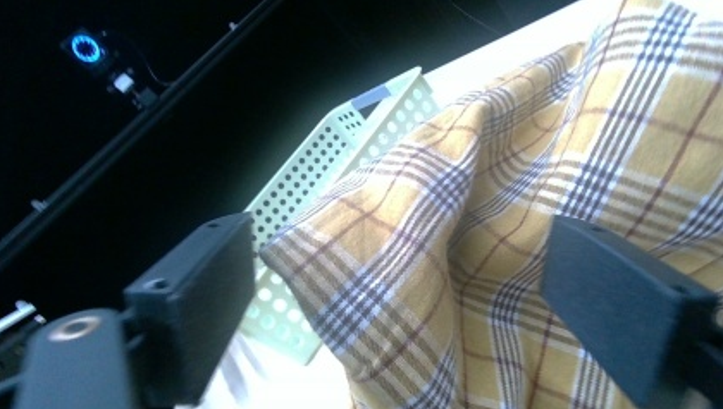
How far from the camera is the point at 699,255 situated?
11.3 cm

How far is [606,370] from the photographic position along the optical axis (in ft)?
0.24

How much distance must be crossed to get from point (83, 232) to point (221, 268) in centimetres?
107.5

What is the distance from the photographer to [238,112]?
1124mm

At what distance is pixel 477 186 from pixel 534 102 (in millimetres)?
47

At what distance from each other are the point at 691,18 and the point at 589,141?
42mm

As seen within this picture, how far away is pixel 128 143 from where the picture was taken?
95.3 centimetres

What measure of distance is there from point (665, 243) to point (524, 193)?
4.2 centimetres

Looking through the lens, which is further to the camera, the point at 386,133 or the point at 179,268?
the point at 386,133

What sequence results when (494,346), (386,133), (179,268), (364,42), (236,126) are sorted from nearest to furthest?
(179,268)
(494,346)
(386,133)
(236,126)
(364,42)

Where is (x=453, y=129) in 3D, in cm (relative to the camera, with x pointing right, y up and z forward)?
(3.2, 2.6, 12.9)

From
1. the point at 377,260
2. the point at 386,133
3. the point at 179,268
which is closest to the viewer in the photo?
the point at 179,268

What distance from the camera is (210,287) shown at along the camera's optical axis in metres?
0.07

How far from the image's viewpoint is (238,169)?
3.734ft

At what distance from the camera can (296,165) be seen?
50.3cm

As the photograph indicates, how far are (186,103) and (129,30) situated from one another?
217 millimetres

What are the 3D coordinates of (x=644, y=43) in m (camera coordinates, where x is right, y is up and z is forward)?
(0.082, 0.047, 0.108)

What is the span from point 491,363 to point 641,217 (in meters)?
0.06

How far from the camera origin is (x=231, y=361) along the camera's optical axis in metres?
0.41

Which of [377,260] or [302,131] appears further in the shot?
[302,131]

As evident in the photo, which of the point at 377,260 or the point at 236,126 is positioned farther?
the point at 236,126

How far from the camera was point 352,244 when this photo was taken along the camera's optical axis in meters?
0.10

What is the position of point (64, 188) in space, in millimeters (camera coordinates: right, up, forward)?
(-710, 39, 887)
